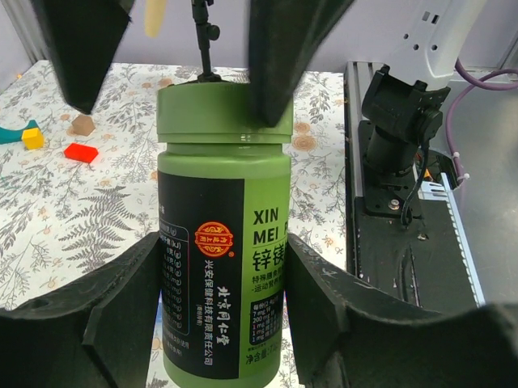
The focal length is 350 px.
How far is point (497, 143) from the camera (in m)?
0.538
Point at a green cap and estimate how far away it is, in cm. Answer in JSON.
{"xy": [205, 115], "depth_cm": 10.4}
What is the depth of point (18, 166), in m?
0.576
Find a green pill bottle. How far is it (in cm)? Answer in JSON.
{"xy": [224, 162], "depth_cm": 10.6}
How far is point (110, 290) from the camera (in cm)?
8.4
